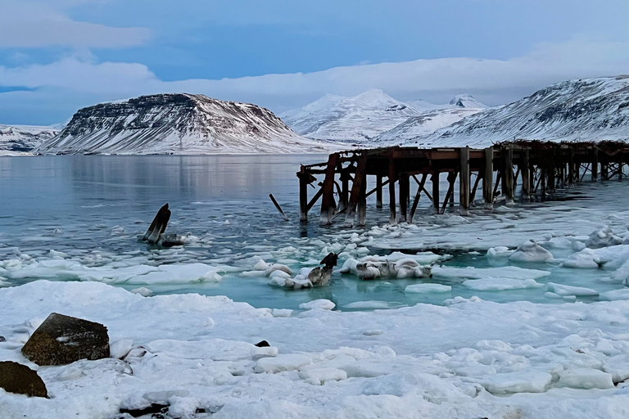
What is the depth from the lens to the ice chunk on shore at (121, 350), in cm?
598.4
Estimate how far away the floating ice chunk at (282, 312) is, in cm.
837.5
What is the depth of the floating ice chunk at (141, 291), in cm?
996.9
